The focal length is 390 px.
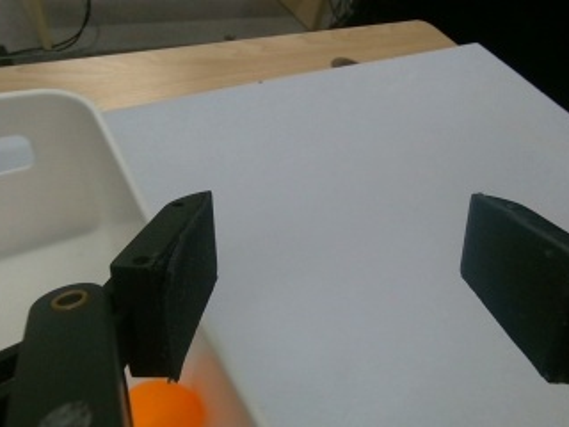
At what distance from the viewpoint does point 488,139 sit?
424 millimetres

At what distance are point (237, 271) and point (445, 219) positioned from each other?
0.626 ft

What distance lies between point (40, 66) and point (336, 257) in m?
0.327

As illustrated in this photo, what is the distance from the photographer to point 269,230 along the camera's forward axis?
0.927ft

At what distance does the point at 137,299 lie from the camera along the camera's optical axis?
0.069 metres

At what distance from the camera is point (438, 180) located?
362mm

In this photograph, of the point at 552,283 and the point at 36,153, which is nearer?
the point at 552,283

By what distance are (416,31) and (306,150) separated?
1.309ft

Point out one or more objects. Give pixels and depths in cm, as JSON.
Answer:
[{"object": "white bin", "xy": [13, 205], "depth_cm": 21.0}]

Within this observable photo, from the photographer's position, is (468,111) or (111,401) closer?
(111,401)

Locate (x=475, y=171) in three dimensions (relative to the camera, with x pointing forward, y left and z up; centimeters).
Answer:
(38.5, -19.5, 4.3)

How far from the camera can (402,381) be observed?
236 mm

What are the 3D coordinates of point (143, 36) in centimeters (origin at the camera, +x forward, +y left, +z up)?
(155.6, 56.6, 71.0)

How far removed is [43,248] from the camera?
0.235 meters

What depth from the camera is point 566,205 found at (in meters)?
0.387

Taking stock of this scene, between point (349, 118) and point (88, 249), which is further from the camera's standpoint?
point (349, 118)

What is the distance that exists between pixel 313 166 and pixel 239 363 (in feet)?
0.582

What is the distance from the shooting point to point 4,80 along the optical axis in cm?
34.4
